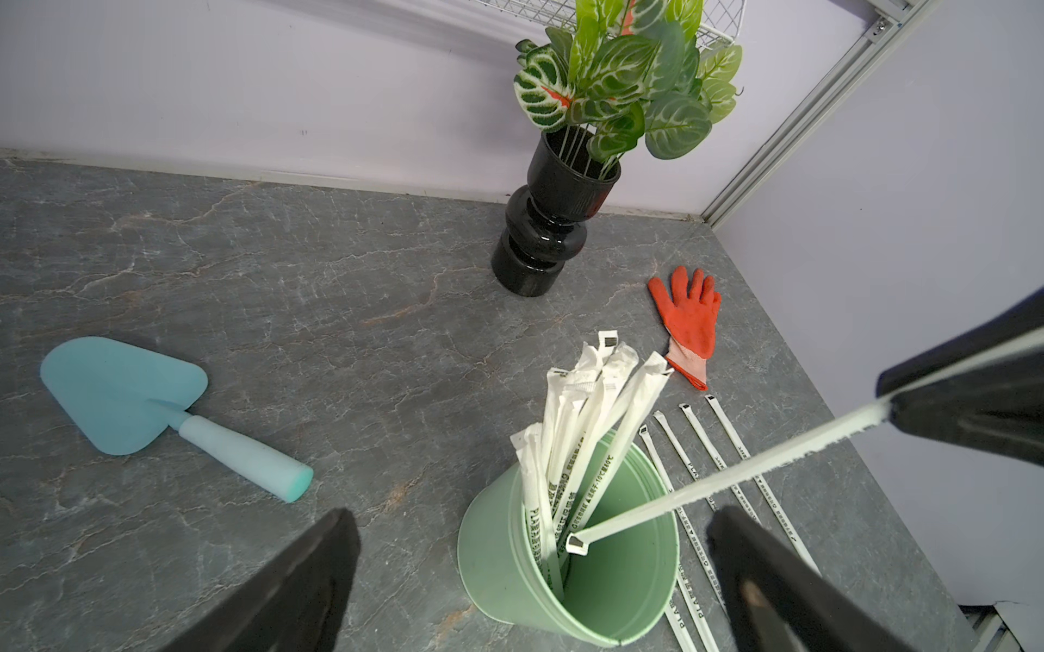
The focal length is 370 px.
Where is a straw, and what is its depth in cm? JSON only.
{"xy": [715, 406], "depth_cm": 51.2}
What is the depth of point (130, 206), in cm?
36.0
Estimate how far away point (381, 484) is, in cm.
31.7
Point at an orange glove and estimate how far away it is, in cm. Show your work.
Pixel: (690, 313)
Opposite edges: (678, 267), (706, 377)
Apparent span = sqrt((706 - 678)**2 + (377 - 267)**2) = 114 px
Physical span ~ 19.0 cm
Distance from the camera = focal length * physical span / apparent span = 370 * 19.0 / 114 = 61.7 cm
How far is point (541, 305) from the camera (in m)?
0.492
